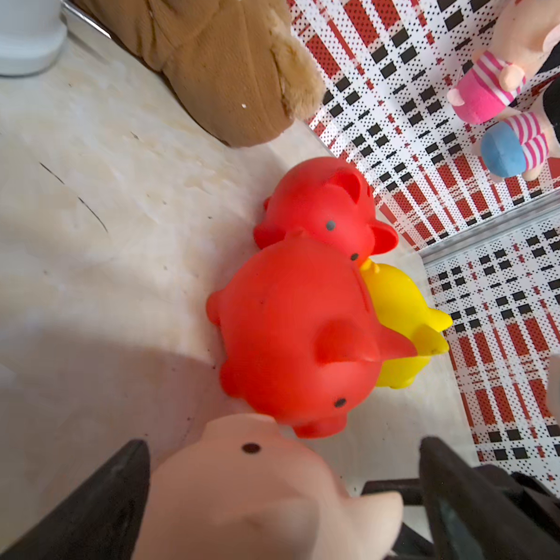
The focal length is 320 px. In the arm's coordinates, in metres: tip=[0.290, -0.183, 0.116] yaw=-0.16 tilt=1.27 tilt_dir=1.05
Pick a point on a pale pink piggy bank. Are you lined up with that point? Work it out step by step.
Pale pink piggy bank: at (282, 510)
Going straight down, the gripper lands at: (201, 467)
Error right in the picture ≈ 0.011 m
Error up in the picture ≈ -0.012 m
Picture right, in the arm's axes = (cos(yaw), sin(yaw)) = (cos(-0.16), sin(-0.16)) = (0.987, -0.159)
Picture up, in the arm's axes = (-sin(yaw), cos(yaw)) = (0.159, 0.987)
Move = error right · picture right + error up · picture up = 0.011 · (0.987, -0.159) + (-0.012) · (0.159, 0.987) = (0.009, -0.014) m
Target = tip + move = (0.290, -0.183) + (0.009, -0.014) = (0.299, -0.197) m
Distance to move = √(0.009² + (-0.014)²) = 0.017 m
Lined up (within 0.02 m)? 0.017 < 0.02, so yes
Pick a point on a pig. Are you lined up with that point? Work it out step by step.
Pig: at (310, 345)
Going straight down, the gripper lands at: (201, 467)
Error right in the picture ≈ 0.047 m
Error up in the picture ≈ 0.057 m
Picture right, in the arm's axes = (cos(yaw), sin(yaw)) = (cos(-0.16), sin(-0.16)) = (0.987, -0.159)
Picture up, in the arm's axes = (-sin(yaw), cos(yaw)) = (0.159, 0.987)
Move = error right · picture right + error up · picture up = 0.047 · (0.987, -0.159) + 0.057 · (0.159, 0.987) = (0.055, 0.049) m
Target = tip + move = (0.290, -0.183) + (0.055, 0.049) = (0.345, -0.134) m
Distance to move = √(0.055² + 0.049²) = 0.074 m
Lined up (within 0.02 m)? 0.074 ≥ 0.02, so no
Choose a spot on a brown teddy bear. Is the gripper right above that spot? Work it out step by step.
Brown teddy bear: at (241, 73)
Going straight down, the gripper lands at: (201, 467)
Error right in the picture ≈ -0.020 m (measured in the arm's xy plane; from this camera angle, the point appears right of the landing spot)
Error up in the picture ≈ 0.247 m
Picture right, in the arm's axes = (cos(yaw), sin(yaw)) = (cos(-0.16), sin(-0.16)) = (0.987, -0.159)
Picture up, in the arm's axes = (-sin(yaw), cos(yaw)) = (0.159, 0.987)
Move = error right · picture right + error up · picture up = -0.020 · (0.987, -0.159) + 0.247 · (0.159, 0.987) = (0.020, 0.247) m
Target = tip + move = (0.290, -0.183) + (0.020, 0.247) = (0.310, 0.064) m
Distance to move = √(0.020² + 0.247²) = 0.248 m
Lined up (within 0.02 m)? 0.248 ≥ 0.02, so no
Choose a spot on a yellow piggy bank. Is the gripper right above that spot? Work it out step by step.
Yellow piggy bank: at (400, 306)
Going straight down, the gripper lands at: (201, 467)
Error right in the picture ≈ 0.186 m
Error up in the picture ≈ 0.140 m
Picture right, in the arm's axes = (cos(yaw), sin(yaw)) = (cos(-0.16), sin(-0.16)) = (0.987, -0.159)
Picture up, in the arm's axes = (-sin(yaw), cos(yaw)) = (0.159, 0.987)
Move = error right · picture right + error up · picture up = 0.186 · (0.987, -0.159) + 0.140 · (0.159, 0.987) = (0.206, 0.109) m
Target = tip + move = (0.290, -0.183) + (0.206, 0.109) = (0.496, -0.074) m
Distance to move = √(0.206² + 0.109²) = 0.233 m
Lined up (within 0.02 m)? 0.233 ≥ 0.02, so no
